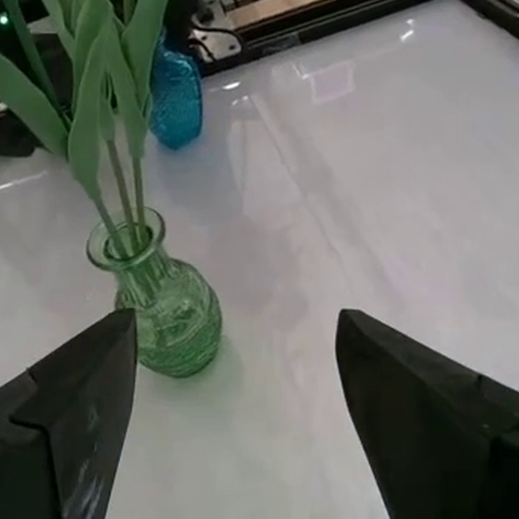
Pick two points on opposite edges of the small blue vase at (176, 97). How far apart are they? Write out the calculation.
Actual size ≈ 10.4 cm
Opposite edges: (176, 52), (176, 147)
Size in pixels = 147 - 52 = 95 px
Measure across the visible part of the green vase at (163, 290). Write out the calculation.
Actual size ≈ 5.5 cm
Opposite edges: (128, 307), (199, 273)
Size in pixels = √((199 - 128)² + (307 - 273)²) = 79 px
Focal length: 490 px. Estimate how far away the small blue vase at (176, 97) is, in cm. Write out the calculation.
Distance from the camera = focal length × actual size / size in pixels = 490 × 10.4 / 95 = 53.6 cm
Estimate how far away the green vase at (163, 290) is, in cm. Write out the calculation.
Distance from the camera = focal length × actual size / size in pixels = 490 × 5.5 / 79 = 34.1 cm
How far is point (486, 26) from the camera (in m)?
0.57
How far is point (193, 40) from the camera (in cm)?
65.6
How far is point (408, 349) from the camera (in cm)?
8.4
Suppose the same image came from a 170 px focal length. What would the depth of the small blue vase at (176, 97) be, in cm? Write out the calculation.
Distance from the camera = focal length × actual size / size in pixels = 170 × 10.4 / 95 = 18.6 cm
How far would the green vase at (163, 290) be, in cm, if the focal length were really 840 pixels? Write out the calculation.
Distance from the camera = focal length × actual size / size in pixels = 840 × 5.5 / 79 = 58.5 cm
